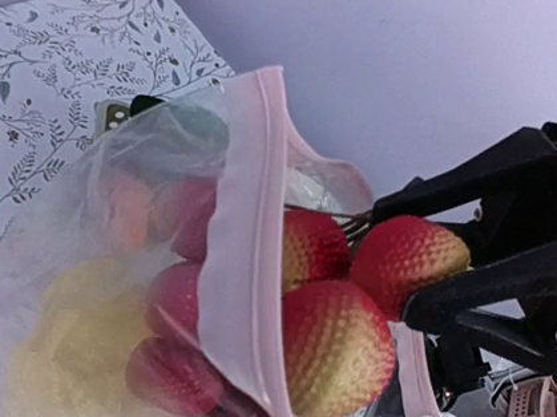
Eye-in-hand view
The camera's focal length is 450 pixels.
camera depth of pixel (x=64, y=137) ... 452 millimeters
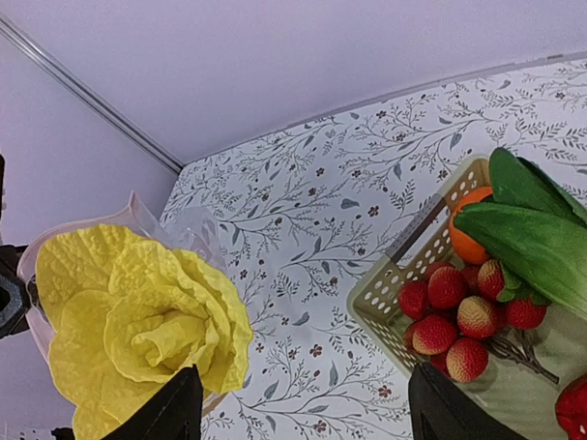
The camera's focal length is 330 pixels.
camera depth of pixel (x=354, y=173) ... 502 millimeters
